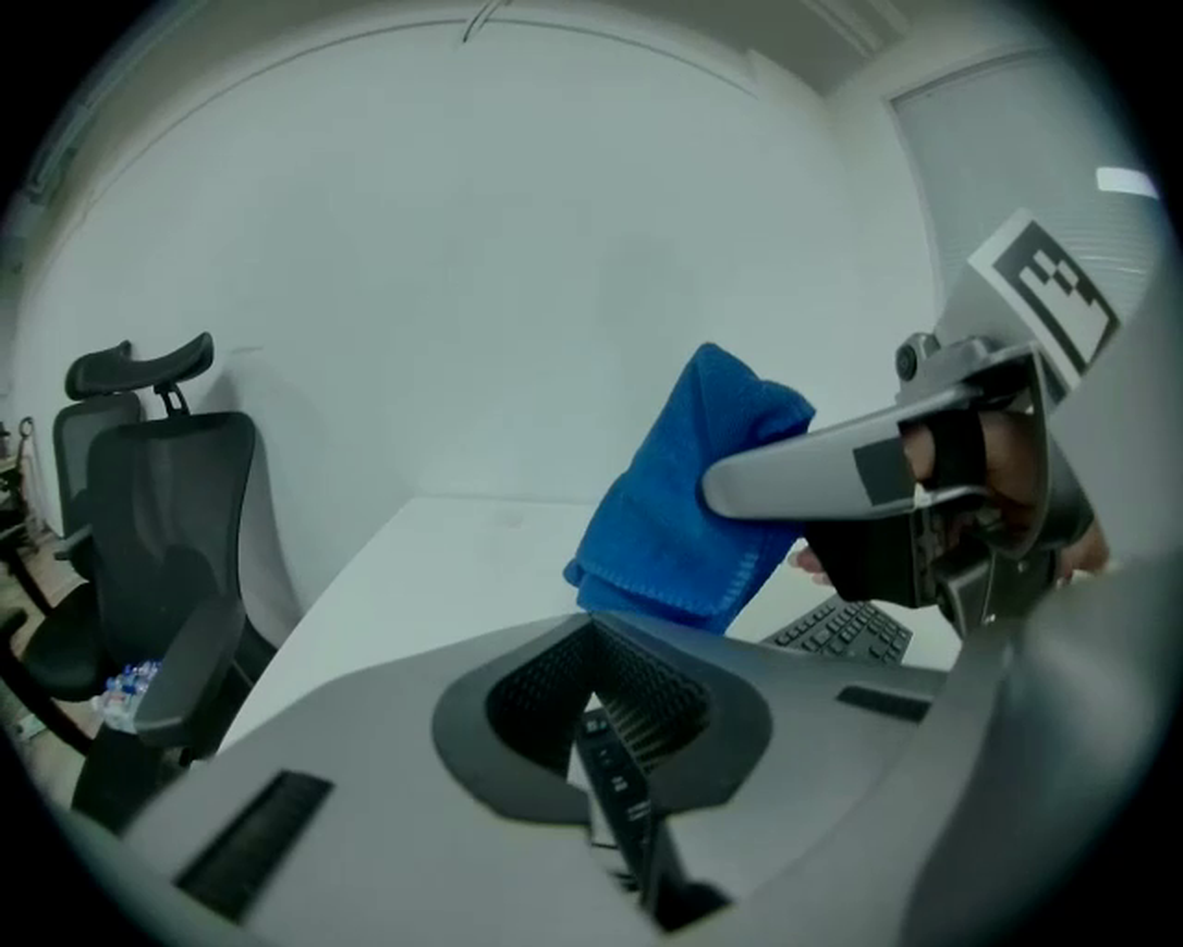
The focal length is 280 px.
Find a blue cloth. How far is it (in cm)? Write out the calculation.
Location: (655, 553)
Edges: (633, 465), (782, 558)
Size in the image = sqrt((782 - 633)^2 + (558 - 465)^2) = 176 px
Actual size ≈ 7.3 cm
Distance from the camera = focal length * actual size / size in the image = 280 * 7.3 / 176 = 11.6 cm
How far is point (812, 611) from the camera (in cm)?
26.4
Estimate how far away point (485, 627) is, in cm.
24.1
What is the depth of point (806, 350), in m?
0.603
